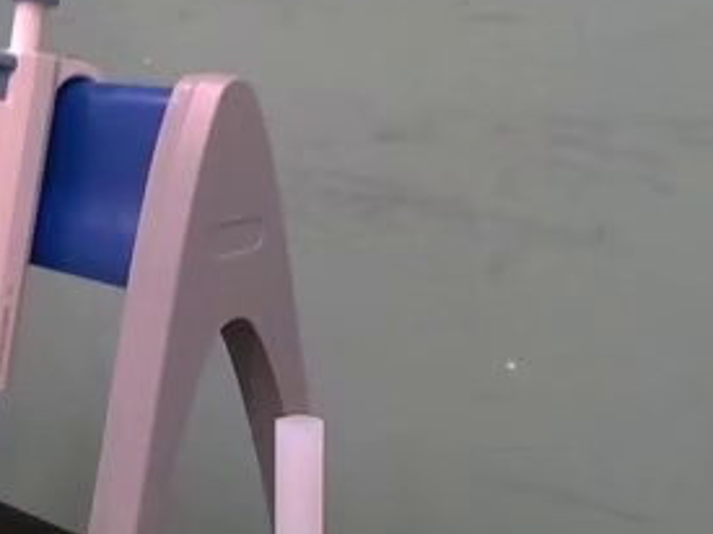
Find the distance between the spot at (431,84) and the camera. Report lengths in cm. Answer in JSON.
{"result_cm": 70.6}
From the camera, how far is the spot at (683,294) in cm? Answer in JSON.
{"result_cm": 65.2}
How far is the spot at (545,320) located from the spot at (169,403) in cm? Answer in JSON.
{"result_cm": 42.0}
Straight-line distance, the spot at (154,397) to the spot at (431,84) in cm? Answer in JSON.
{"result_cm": 43.8}
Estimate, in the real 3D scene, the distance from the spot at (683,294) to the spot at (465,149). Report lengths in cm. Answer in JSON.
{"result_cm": 16.7}
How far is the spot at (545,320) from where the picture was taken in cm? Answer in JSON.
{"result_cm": 69.8}
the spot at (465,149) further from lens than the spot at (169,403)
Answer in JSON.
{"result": true}
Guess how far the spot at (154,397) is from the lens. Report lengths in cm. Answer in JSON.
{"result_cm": 31.5}
